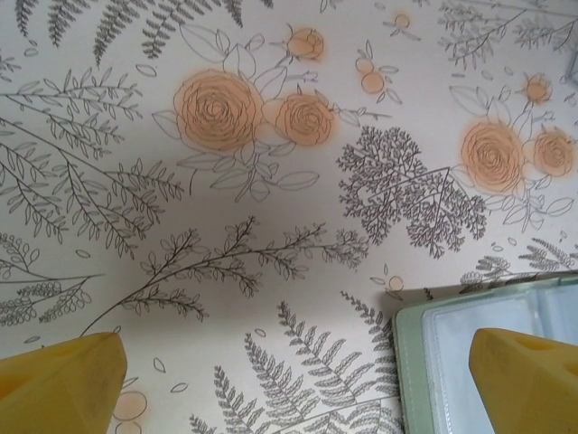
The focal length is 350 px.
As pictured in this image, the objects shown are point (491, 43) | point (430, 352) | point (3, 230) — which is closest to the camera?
point (3, 230)

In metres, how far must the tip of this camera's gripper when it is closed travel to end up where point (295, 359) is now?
0.067

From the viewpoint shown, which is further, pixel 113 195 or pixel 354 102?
pixel 354 102

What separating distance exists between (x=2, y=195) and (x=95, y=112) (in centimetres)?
4.9

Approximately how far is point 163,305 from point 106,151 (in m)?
0.070

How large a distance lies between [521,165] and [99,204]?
215mm

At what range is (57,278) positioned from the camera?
0.455 feet

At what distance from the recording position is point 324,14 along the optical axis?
181 millimetres

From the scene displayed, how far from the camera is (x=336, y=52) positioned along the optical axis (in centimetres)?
17.9

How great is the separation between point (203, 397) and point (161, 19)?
6.64 inches

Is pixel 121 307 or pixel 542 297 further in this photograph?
pixel 542 297

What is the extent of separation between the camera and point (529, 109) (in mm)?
200

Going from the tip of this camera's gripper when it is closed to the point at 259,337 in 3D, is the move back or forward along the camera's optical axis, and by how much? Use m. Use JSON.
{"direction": "forward", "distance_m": 0.058}

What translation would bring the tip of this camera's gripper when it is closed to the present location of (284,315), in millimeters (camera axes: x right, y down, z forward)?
(-5, 9, 62)

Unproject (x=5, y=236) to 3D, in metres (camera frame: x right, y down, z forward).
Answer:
(-0.113, 0.007, 0.137)

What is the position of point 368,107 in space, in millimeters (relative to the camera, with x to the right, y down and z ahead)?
(39, -56, 179)

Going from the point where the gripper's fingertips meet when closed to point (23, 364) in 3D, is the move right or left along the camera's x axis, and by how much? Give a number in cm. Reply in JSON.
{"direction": "left", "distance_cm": 5.8}

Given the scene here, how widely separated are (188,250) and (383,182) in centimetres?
9.8

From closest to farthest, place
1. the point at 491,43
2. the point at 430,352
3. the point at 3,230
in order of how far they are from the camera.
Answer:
the point at 3,230
the point at 430,352
the point at 491,43

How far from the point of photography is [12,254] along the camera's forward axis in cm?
13.7

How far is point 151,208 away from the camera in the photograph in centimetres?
15.0

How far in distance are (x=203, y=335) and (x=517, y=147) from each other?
7.56 inches

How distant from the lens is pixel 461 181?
184 millimetres

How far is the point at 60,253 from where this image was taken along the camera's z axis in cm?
14.0

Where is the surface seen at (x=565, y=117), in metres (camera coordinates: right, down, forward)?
(0.161, -0.059, 0.205)

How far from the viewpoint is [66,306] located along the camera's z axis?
5.44 inches

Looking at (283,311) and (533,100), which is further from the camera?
(533,100)
